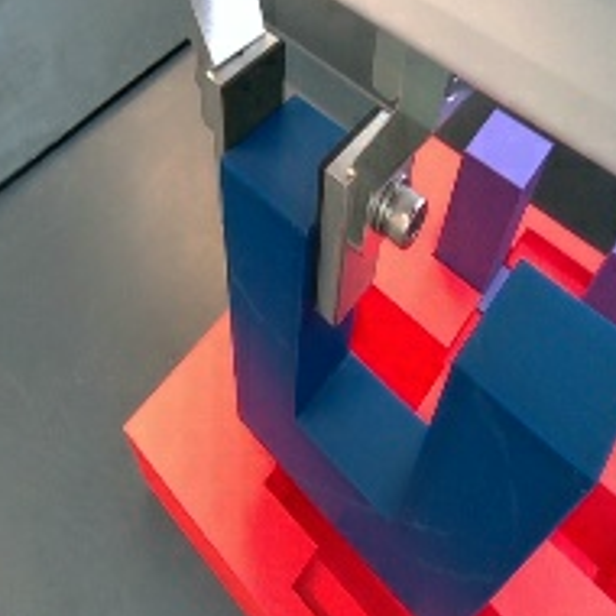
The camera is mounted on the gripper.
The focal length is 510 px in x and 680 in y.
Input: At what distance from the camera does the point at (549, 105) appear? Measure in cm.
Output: Roughly 7 centimetres from the viewpoint.
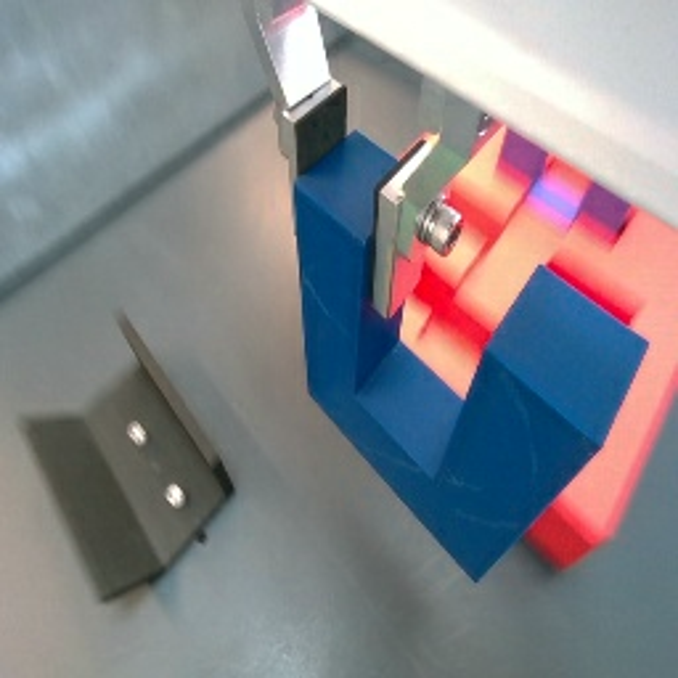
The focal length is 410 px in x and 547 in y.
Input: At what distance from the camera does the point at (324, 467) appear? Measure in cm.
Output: Roughly 30 centimetres from the viewpoint.
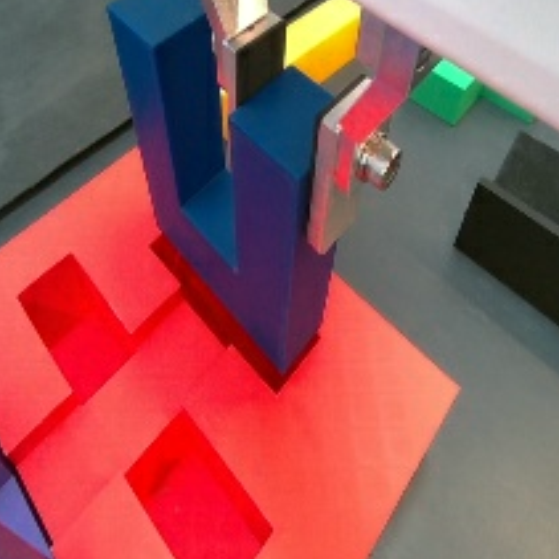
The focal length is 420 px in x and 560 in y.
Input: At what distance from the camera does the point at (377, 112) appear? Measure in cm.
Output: Roughly 11 centimetres from the viewpoint.
